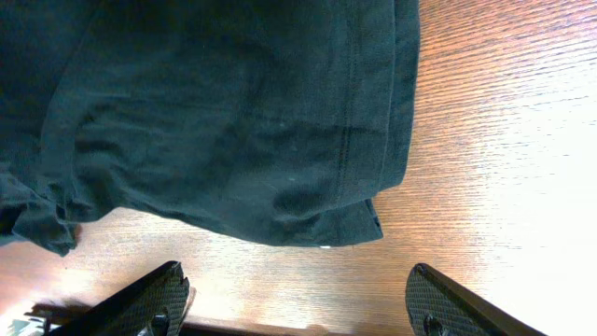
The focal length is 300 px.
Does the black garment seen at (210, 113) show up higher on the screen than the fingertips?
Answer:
yes
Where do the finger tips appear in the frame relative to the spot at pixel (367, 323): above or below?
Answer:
above
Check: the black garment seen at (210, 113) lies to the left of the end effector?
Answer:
yes
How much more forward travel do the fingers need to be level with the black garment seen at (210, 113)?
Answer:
roughly 5.2 inches
